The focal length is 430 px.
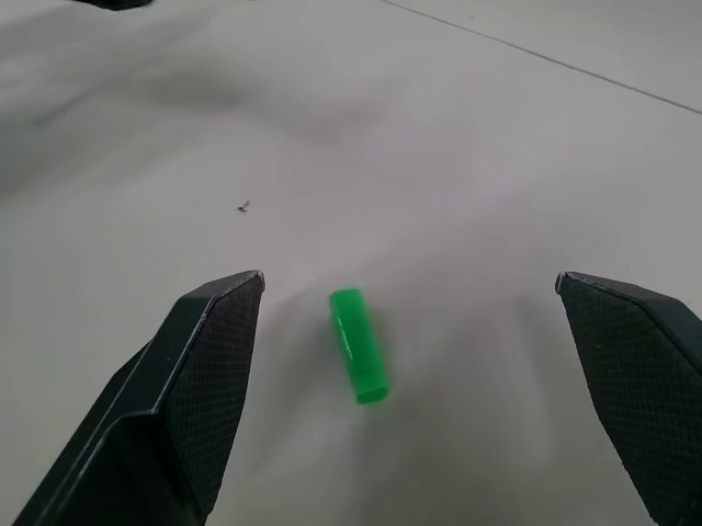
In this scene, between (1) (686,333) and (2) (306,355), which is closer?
(1) (686,333)

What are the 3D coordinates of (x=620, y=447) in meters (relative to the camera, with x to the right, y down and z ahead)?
(0.049, 0.033, 0.077)

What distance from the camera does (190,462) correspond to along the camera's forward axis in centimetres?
6.2

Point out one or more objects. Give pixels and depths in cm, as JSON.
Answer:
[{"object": "cap", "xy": [358, 345], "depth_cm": 12.3}]

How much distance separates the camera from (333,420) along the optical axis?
0.11 m

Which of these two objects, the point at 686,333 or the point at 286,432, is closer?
the point at 686,333

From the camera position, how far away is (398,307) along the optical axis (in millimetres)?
134

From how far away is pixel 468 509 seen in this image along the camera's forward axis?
0.10 m

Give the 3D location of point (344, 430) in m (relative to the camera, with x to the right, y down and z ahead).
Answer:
(0.000, 0.043, 0.112)

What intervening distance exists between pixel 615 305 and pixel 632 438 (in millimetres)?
23

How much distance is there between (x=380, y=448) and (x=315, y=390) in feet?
0.07

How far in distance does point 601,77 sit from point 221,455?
247mm

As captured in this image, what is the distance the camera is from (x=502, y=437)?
10.6 cm

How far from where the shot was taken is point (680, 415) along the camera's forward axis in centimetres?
6.2

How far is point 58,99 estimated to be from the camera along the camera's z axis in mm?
236

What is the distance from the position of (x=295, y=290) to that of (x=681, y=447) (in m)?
0.10

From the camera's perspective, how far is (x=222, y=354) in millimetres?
75
